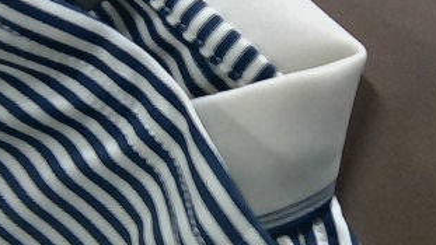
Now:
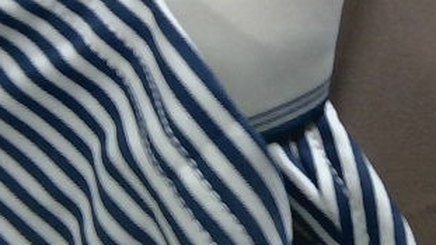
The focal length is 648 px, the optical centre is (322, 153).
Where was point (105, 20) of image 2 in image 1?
[146, 124]
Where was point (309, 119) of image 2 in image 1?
[316, 215]
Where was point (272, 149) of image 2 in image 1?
[283, 241]
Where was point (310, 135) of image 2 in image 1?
[316, 228]
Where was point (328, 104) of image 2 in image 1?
[334, 200]
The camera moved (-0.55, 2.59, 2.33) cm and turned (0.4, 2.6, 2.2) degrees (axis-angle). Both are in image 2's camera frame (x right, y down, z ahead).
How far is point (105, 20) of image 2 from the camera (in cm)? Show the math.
Same point in image 1: (146, 124)
Lens distortion: small
Without the rotation = (146, 124) rotated by (-0.4, -2.6, -2.2) degrees = (113, 136)
Parallax in y = 136 - 20 = 116 px
Pixels from centre = 136 - 153 = -17 px
Depth = (focal length * move down - pixels from centre * move ahead) / parallax = (648 * 2.59 - (-17) * 2.33) / 116 = (1678.32 - (-39.61)) / 116 = 1717.93 / 116 = 14.8 cm
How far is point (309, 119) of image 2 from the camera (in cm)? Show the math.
Same point in image 1: (316, 215)
Lens distortion: small
Without the rotation = (316, 215) rotated by (-0.4, -2.6, -2.2) degrees = (289, 220)
Parallax in y = 220 - 119 = 101 px
Pixels from centre = 220 - 153 = 67 px
Depth = (focal length * move down - pixels from centre * move ahead) / parallax = (648 * 2.59 - 67 * 2.33) / 101 = (1678.32 - 156.11) / 101 = 1522.21 / 101 = 15.1 cm
